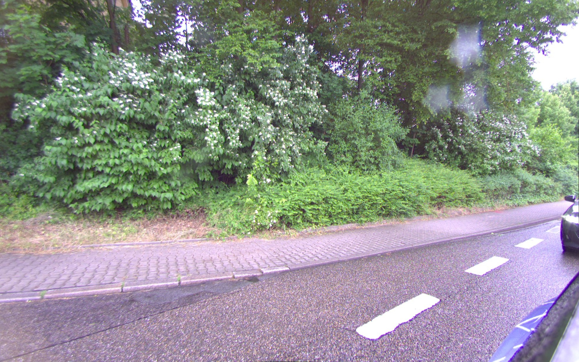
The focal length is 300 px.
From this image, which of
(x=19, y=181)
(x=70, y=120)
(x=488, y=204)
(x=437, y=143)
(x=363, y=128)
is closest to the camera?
(x=70, y=120)

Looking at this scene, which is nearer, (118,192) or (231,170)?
(118,192)

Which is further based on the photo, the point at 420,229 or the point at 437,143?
the point at 437,143

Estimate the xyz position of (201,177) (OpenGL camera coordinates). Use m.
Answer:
(-1.95, 0.00, -6.97)

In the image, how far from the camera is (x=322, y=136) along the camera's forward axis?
9.70m

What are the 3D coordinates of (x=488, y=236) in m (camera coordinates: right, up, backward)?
(5.10, -1.42, -7.53)

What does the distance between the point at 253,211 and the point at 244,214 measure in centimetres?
22

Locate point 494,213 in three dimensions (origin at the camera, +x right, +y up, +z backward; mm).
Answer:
(7466, -1242, -10694)

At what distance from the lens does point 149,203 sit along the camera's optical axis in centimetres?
669

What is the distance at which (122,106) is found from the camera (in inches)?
225

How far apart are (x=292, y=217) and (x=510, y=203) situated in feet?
36.6

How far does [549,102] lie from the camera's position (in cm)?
3096

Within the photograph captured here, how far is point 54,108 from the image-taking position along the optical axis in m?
5.47

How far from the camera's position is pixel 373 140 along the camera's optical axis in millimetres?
9446

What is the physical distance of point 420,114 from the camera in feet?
36.3

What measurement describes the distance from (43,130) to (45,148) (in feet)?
4.08

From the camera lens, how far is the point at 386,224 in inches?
326

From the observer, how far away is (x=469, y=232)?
25.0 feet

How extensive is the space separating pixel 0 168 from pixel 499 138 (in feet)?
61.3

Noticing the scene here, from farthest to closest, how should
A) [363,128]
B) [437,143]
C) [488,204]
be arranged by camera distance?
[437,143] > [488,204] > [363,128]

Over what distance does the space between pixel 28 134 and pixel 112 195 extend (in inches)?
104

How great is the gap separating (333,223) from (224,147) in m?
3.38
